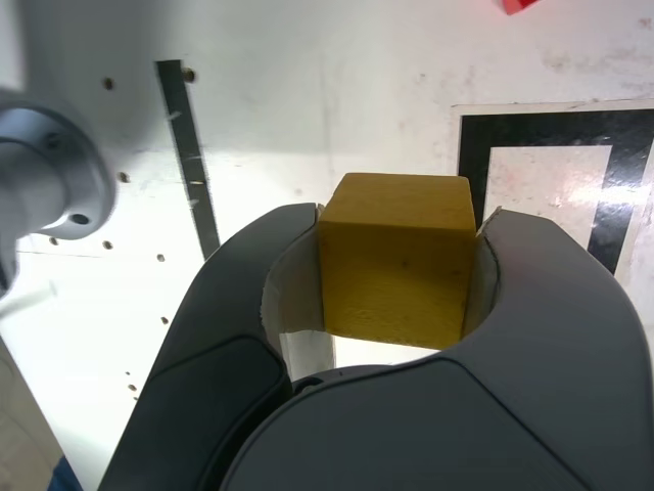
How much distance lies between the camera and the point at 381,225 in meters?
0.10

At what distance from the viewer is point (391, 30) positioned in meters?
0.22

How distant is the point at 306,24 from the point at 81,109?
0.589ft

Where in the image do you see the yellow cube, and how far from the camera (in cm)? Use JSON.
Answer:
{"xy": [398, 257], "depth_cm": 10.1}

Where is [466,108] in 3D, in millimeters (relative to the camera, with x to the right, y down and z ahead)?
(80, -77, 224)

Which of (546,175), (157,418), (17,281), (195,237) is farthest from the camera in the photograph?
(17,281)

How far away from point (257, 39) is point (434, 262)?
198 millimetres

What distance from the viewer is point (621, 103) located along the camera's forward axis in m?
0.20

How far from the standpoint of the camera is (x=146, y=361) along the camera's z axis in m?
0.40

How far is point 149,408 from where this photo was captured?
64 millimetres

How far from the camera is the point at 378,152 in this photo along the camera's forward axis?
9.75 inches

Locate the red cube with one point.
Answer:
[521, 5]

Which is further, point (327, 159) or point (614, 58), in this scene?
point (327, 159)

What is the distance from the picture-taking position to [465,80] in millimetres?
218

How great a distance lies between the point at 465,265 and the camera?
9.8 centimetres

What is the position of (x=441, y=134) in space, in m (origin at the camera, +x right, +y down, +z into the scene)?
(0.069, -0.065, 0.233)

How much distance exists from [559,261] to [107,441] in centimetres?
56.5

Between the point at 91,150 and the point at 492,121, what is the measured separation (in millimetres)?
278

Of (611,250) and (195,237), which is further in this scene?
(195,237)
